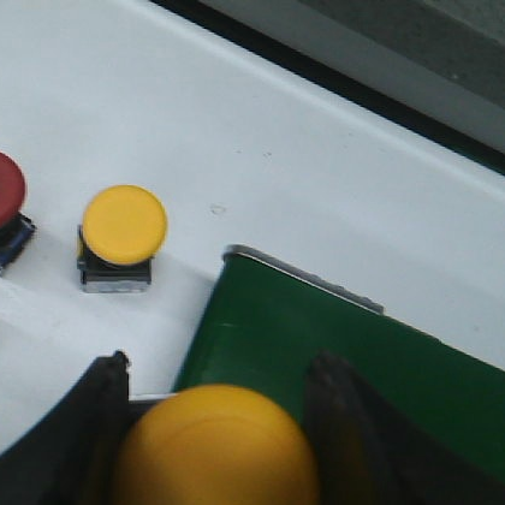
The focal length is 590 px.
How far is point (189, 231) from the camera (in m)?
0.351
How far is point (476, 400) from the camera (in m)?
0.282
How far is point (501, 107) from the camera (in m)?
0.363
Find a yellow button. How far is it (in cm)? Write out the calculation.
Pixel: (124, 219)
Edges: (82, 225), (166, 225)
Span in the image = 166 - 82 = 84 px
Actual span: about 3.7 cm
Depth = focal length * actual span / span in the image = 590 * 3.7 / 84 = 26.0 cm
